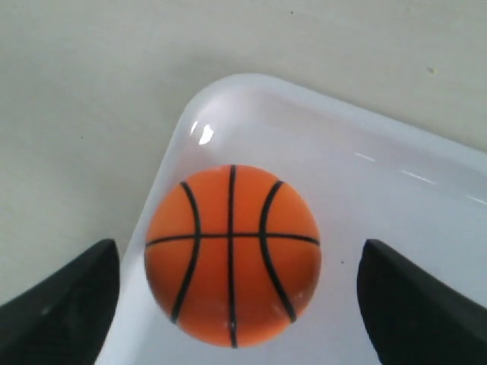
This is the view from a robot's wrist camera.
Which way should the camera pan to push the white tray @ x=374, y=176 out of the frame as quickly as possible: left or right?

left

Starting at the middle of the photo, does the path to the white tray @ x=374, y=176 head away from or towards the right border?

towards

